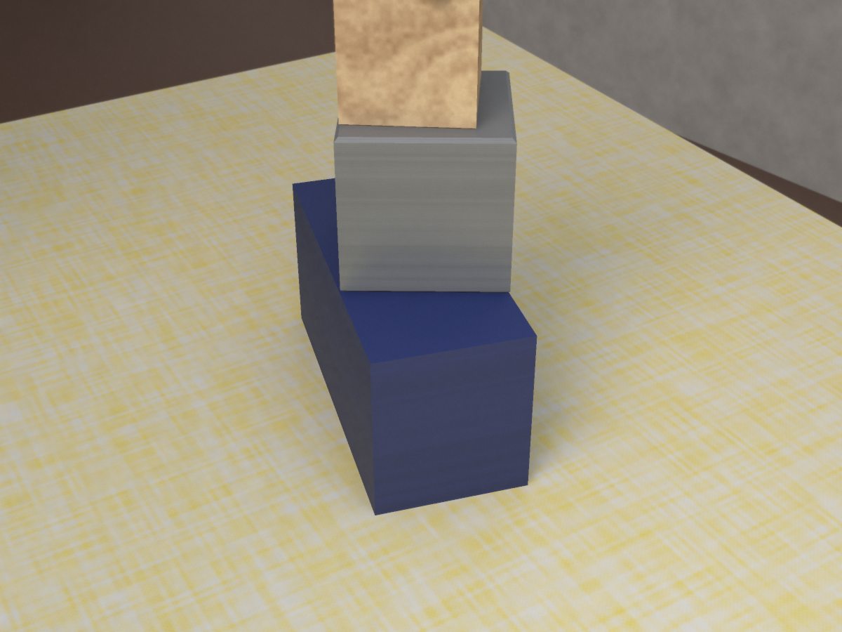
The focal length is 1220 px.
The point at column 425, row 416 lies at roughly 33.2 centimetres from the camera.
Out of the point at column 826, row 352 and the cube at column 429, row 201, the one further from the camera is the point at column 826, row 352.
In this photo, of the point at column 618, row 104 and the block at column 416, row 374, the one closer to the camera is the block at column 416, row 374.
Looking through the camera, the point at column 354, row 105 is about 32.2 centimetres away.
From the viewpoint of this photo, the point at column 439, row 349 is 32.3 centimetres away.
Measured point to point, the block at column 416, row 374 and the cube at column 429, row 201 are 4.7 centimetres apart.
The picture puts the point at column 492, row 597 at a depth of 32.1 centimetres.
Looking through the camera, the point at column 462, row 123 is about 32.3 centimetres away.
